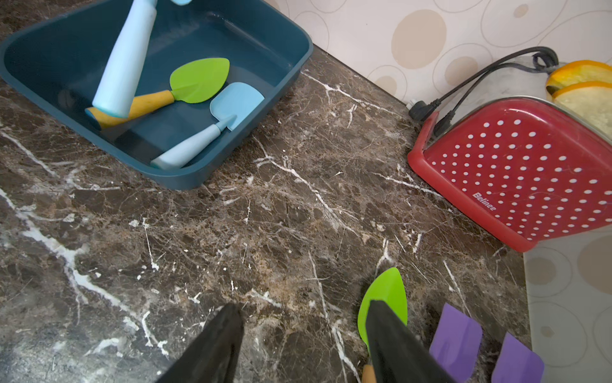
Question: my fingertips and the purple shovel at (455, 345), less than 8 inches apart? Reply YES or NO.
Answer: NO

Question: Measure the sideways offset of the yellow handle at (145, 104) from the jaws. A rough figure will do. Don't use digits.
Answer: nine inches to the left

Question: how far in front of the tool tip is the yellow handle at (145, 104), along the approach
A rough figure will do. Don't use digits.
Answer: ten inches

